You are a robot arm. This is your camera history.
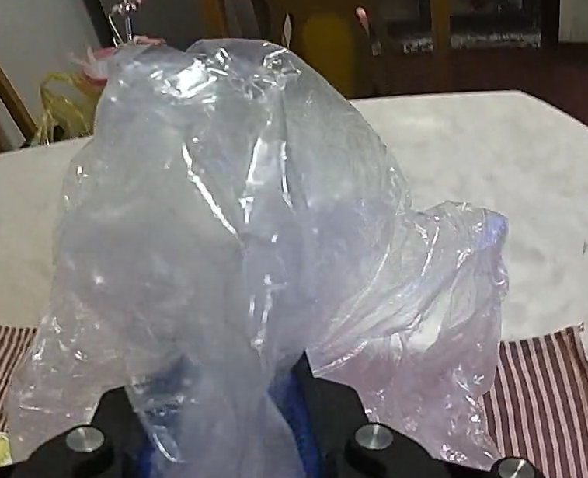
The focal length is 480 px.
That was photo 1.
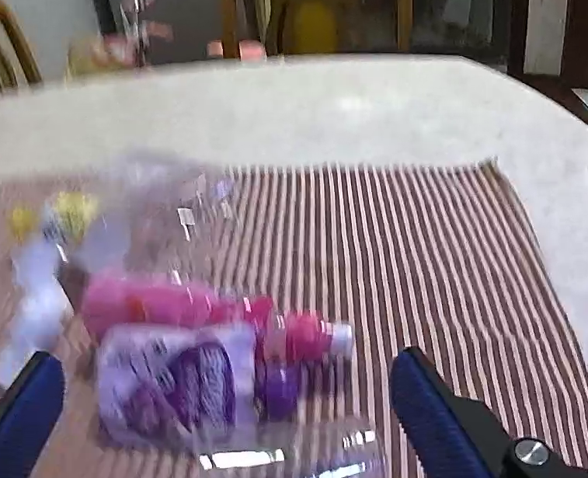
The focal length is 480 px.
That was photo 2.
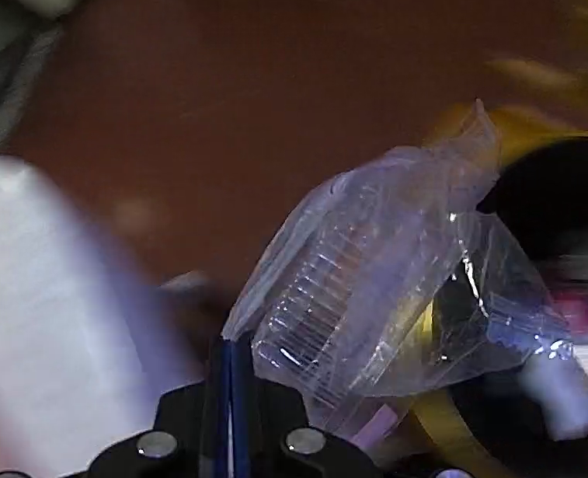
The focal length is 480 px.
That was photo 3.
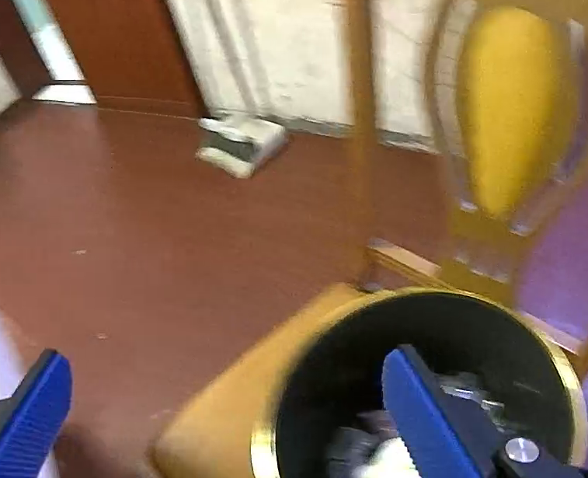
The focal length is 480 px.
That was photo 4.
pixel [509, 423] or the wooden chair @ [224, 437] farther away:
wooden chair @ [224, 437]
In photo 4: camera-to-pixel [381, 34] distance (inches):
51
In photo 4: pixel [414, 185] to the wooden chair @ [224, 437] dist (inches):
43
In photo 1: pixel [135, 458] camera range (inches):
3
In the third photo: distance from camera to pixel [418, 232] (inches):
6
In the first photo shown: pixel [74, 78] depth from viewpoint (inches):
34
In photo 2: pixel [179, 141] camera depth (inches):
23
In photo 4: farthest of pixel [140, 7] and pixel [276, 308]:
pixel [140, 7]
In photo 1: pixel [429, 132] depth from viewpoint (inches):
21
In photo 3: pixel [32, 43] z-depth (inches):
99
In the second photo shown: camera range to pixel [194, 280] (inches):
15
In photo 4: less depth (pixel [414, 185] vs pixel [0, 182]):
pixel [414, 185]
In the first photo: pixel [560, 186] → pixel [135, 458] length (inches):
18
